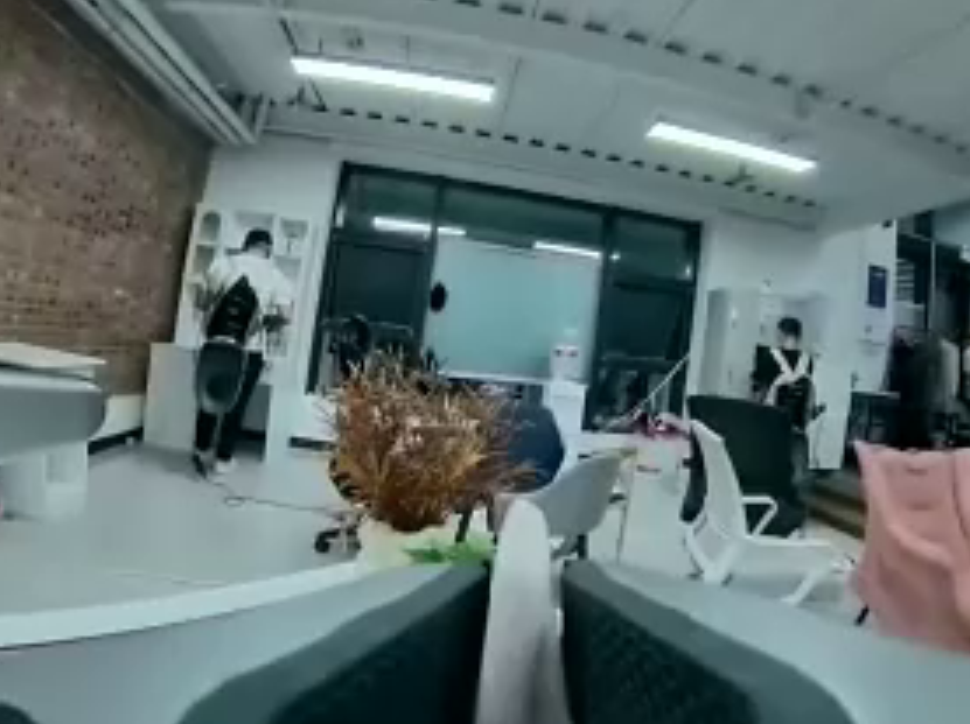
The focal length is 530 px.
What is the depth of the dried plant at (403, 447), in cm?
55.1
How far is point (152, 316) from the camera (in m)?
3.455
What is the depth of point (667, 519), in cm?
328.7
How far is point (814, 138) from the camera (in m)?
3.433
